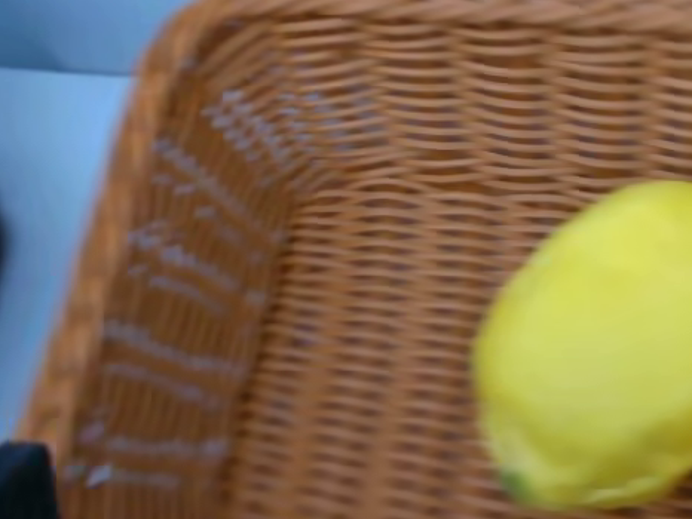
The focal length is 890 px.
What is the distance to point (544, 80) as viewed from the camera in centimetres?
24.1

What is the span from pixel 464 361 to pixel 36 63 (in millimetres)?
192

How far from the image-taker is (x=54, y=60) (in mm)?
326

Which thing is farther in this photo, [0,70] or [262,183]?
[0,70]

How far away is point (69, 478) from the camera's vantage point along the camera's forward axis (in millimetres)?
204

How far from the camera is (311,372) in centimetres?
26.0

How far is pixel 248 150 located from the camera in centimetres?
26.2

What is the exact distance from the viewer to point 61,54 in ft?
1.059

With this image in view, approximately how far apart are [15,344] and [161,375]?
3.25 inches

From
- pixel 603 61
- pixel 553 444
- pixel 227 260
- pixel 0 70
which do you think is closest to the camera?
pixel 553 444

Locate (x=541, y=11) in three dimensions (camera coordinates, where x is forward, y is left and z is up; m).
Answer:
(0.227, -0.050, 0.063)

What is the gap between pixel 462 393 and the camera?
9.82 inches

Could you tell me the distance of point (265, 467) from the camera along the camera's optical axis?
0.252 metres

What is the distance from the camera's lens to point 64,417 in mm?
205

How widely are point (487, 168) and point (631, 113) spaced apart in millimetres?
45

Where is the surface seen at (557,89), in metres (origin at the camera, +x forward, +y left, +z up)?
(0.242, -0.058, 0.046)

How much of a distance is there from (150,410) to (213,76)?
0.299 feet

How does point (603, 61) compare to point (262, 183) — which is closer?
point (603, 61)

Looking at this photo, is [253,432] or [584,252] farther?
[253,432]

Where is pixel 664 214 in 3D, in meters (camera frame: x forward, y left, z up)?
(0.195, -0.070, 0.010)

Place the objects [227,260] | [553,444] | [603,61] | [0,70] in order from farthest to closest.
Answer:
1. [0,70]
2. [227,260]
3. [603,61]
4. [553,444]

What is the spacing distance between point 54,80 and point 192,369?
14.5 cm

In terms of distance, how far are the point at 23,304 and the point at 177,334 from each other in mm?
85
